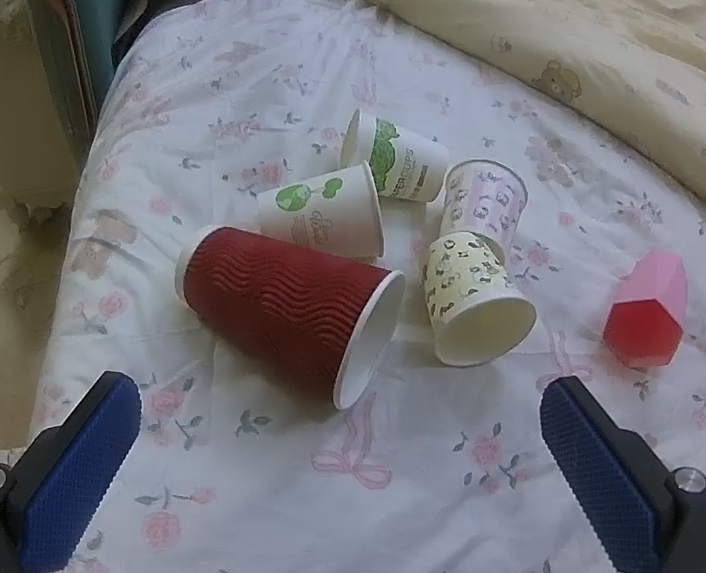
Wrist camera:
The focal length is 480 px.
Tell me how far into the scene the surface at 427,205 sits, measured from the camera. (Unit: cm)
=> 40.9 cm
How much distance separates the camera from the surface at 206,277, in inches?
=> 10.8 in
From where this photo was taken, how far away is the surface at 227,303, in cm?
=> 26.8 cm
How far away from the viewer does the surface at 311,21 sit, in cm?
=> 60.2 cm
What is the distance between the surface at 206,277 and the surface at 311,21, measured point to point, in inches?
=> 19.6 in
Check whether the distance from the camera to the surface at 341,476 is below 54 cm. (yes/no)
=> Yes
